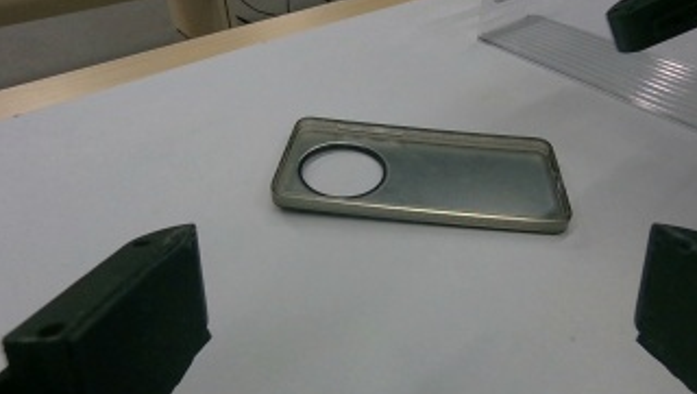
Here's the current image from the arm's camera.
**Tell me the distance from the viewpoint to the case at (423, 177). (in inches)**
11.2

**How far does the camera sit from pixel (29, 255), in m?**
0.245

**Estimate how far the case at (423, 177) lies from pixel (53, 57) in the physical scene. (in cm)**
212.2

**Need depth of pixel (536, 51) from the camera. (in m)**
0.403

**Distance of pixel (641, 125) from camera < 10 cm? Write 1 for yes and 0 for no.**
0

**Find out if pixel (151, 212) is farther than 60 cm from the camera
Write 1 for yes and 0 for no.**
0

